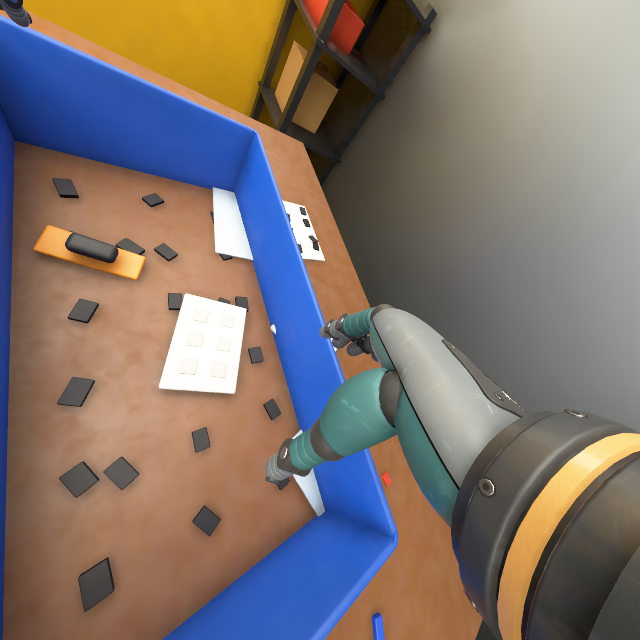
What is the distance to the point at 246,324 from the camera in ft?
1.658

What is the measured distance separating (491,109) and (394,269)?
2.136 feet

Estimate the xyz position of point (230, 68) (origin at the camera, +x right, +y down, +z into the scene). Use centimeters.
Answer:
(-44.9, -126.1, 115.5)

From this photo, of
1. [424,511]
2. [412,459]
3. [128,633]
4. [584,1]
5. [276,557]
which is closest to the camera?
[412,459]

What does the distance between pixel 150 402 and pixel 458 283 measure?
106.8cm

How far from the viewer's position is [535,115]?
0.740 m

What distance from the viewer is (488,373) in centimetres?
90.4

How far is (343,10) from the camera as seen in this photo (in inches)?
34.86

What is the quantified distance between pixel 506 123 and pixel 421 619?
139.5cm

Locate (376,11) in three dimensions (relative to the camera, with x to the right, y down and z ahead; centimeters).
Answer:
(26.7, -145.9, 108.9)

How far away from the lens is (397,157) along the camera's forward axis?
1.111 metres

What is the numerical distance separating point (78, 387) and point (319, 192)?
88.7 centimetres

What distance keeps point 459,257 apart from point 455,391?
1.055 meters

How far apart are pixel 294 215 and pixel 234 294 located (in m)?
0.371

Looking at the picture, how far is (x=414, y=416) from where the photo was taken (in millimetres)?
77

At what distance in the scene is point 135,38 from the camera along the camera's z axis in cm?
97.8

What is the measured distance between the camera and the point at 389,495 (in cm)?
53.6

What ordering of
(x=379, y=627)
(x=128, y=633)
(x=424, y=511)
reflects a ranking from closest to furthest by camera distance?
(x=128, y=633) → (x=379, y=627) → (x=424, y=511)

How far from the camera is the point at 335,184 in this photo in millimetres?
1441

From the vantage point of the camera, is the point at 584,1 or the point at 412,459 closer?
the point at 412,459

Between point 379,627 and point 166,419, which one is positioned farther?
point 379,627

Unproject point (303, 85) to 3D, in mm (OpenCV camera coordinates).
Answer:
(-71, -1009, 991)

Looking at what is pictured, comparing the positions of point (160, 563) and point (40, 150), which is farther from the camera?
point (40, 150)
